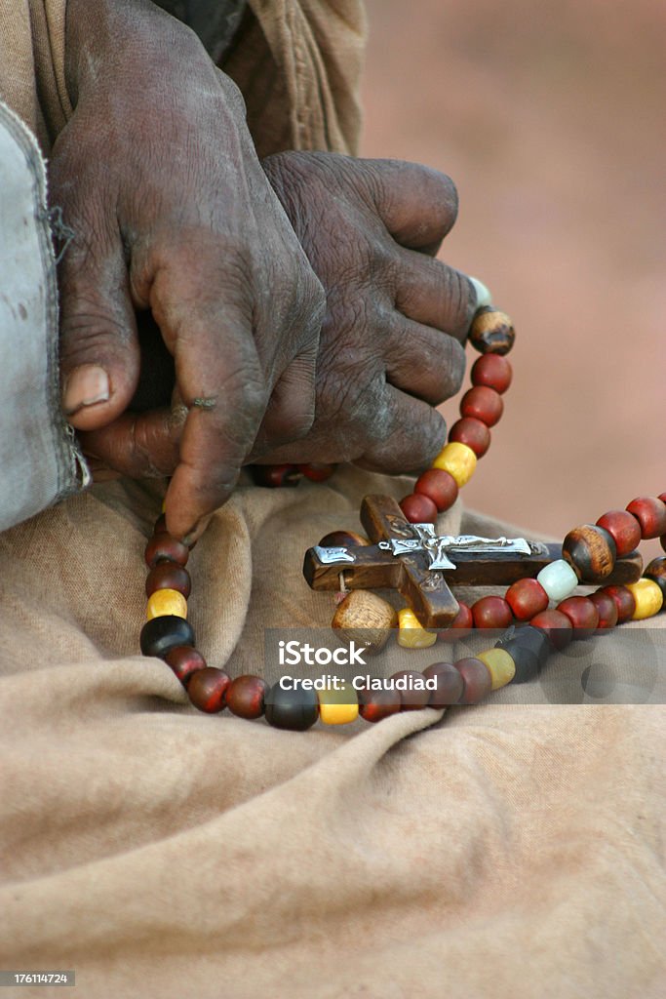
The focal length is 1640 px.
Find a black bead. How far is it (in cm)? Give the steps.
Pixel: (526, 651)
Edge pixels: (521, 627), (531, 678)
Span in the image = √((531 - 521)² + (678 - 627)²) = 52 px
Physical span ≈ 1.4 cm
Depth = focal length · physical span / span in the image = 1640 · 1.4 / 52 = 44.2 cm
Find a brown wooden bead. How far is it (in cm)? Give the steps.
Pixel: (589, 552)
Edge pixels: (578, 528), (601, 579)
Span in the image = √((601 - 578)² + (579 - 528)²) = 56 px
Physical span ≈ 1.6 cm
Depth = focal length · physical span / span in the image = 1640 · 1.6 / 56 = 46.9 cm
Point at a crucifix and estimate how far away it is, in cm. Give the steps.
Pixel: (431, 558)
Edge pixels: (305, 558), (638, 568)
Span in the image = √((638 - 305)² + (568 - 558)²) = 333 px
Physical span ≈ 9.3 cm
Depth = focal length · physical span / span in the image = 1640 · 9.3 / 333 = 45.8 cm
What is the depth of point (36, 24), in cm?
43.7
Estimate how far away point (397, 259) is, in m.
0.484
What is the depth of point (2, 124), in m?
0.377
